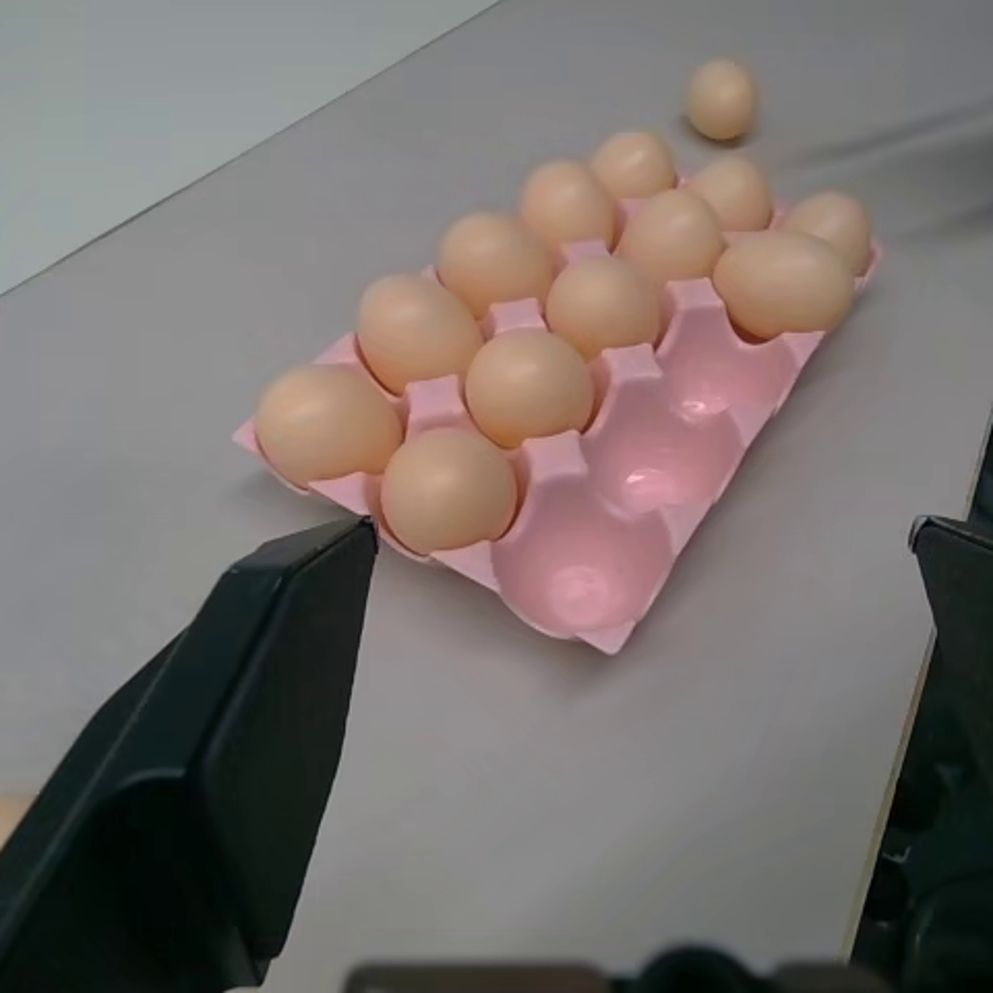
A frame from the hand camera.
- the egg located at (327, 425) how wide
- 4.0 cm
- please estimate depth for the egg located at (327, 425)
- 23.2 cm
